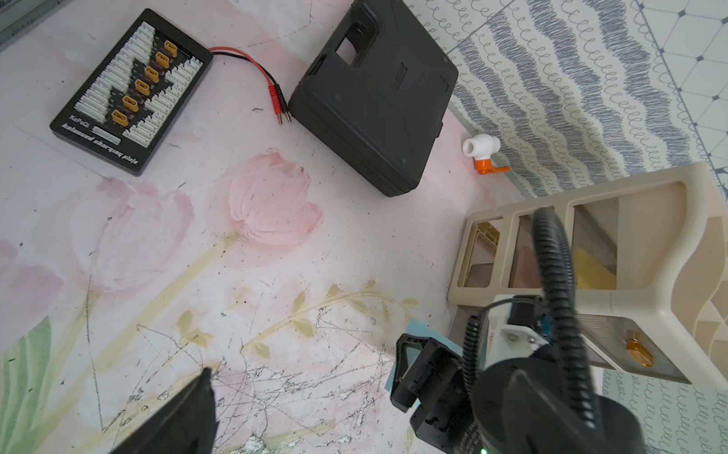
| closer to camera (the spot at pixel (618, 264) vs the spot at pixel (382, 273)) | the spot at pixel (618, 264) |
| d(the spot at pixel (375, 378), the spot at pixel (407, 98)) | 346 mm |
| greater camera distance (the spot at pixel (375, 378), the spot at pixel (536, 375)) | the spot at pixel (375, 378) |
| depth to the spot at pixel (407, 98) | 402 mm |
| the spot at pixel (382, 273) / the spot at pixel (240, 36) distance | 330 mm |
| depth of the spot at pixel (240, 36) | 354 mm |
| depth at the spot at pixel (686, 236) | 283 mm |
